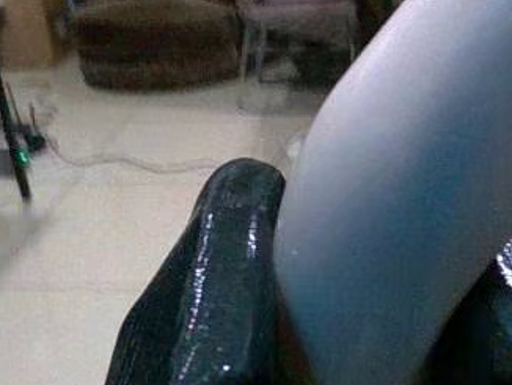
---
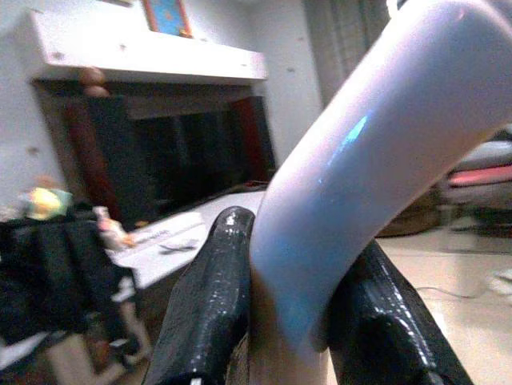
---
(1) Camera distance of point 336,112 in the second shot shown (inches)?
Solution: 2.5
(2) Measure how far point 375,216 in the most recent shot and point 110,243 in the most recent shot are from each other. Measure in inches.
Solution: 35.0
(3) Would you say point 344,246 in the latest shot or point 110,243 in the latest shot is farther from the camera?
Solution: point 110,243 in the latest shot
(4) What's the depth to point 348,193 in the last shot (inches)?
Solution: 2.3
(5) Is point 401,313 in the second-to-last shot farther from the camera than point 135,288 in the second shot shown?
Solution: no
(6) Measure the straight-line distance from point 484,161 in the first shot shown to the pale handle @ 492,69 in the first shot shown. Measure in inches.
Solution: 0.3
